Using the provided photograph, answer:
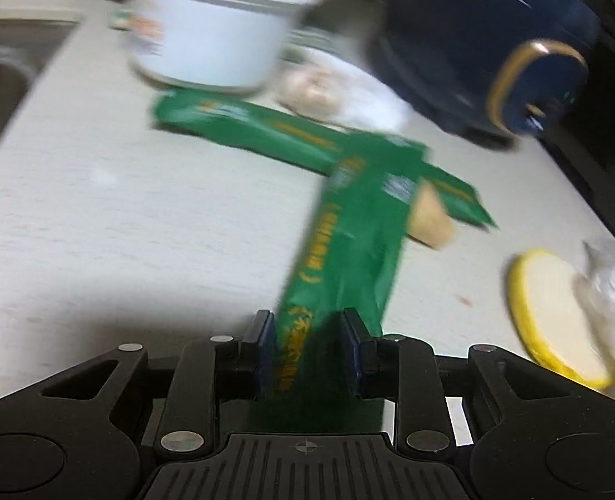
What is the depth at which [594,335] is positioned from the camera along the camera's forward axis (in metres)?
0.233

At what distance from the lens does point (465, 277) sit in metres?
0.253

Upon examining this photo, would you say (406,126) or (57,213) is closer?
(57,213)

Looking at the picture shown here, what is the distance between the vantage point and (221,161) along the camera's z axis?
24.7 cm

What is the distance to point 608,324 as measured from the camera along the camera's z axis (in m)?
0.229

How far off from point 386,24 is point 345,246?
29.9cm

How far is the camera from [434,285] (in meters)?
0.239

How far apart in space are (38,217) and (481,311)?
0.253 m

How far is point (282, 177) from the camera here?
10.12 inches

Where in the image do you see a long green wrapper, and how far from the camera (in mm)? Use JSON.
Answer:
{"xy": [348, 242], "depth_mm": 186}

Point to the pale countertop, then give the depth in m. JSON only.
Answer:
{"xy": [91, 242], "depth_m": 0.180}

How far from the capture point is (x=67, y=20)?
32.8 cm

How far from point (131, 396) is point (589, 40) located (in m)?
0.443

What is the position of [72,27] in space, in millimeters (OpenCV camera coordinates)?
(-233, -215, 321)

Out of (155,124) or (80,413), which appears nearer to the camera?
(80,413)

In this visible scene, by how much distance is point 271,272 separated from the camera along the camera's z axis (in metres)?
0.206

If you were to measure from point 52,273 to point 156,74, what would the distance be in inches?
6.42

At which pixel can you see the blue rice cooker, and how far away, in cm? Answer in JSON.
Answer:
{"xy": [481, 36], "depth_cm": 29.7}

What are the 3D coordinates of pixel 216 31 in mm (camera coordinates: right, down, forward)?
(-57, -136, 232)

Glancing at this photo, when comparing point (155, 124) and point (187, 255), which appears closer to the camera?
point (187, 255)
